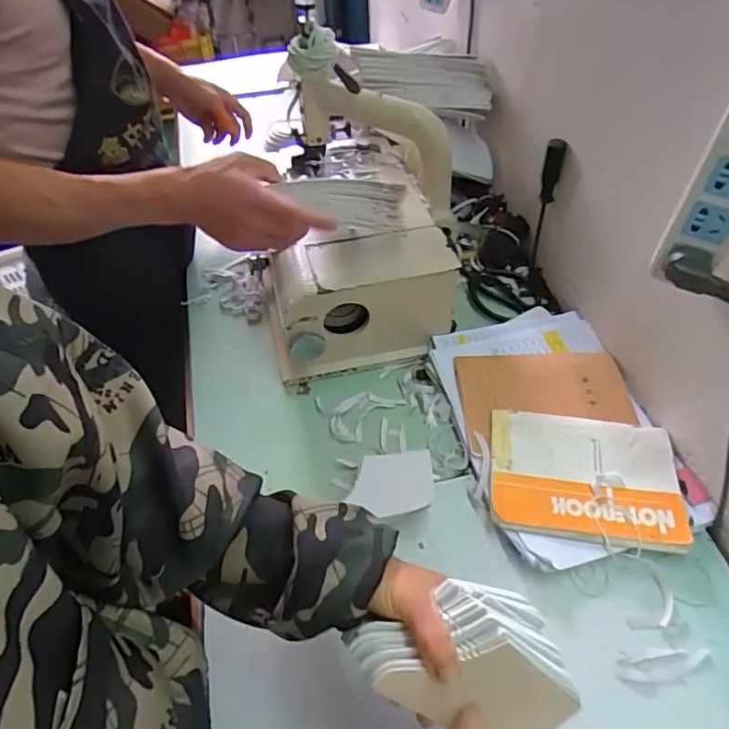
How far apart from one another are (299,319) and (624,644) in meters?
0.478

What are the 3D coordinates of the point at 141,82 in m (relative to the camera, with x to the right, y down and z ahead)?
(-0.298, -0.377, 0.721)

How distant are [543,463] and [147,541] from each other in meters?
0.422

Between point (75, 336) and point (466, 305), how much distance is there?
23.17 inches

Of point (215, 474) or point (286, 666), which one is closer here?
point (215, 474)

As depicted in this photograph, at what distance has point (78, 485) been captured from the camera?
34.1 centimetres

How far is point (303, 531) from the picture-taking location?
1.295 feet

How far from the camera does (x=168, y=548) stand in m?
0.391

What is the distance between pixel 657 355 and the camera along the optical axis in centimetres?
66.4

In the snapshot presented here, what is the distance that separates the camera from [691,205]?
46.2 centimetres

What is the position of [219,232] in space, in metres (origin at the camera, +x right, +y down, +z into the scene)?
(-0.156, -0.143, 0.586)

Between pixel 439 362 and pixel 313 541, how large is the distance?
0.381 meters

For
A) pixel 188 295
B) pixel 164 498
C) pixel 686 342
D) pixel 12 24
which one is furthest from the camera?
pixel 188 295

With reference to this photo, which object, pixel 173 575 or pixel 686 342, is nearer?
pixel 173 575

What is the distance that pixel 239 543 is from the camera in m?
0.404

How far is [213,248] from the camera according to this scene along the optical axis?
86.1 centimetres

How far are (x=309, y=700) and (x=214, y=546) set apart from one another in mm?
214

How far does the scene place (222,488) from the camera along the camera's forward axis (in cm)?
41.6

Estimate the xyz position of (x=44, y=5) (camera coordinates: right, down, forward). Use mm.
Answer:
(-332, -373, 560)

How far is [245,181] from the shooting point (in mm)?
551

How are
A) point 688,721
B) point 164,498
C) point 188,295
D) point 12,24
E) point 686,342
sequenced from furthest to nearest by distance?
point 188,295 > point 686,342 > point 12,24 > point 688,721 > point 164,498

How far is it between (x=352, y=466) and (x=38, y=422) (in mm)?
410
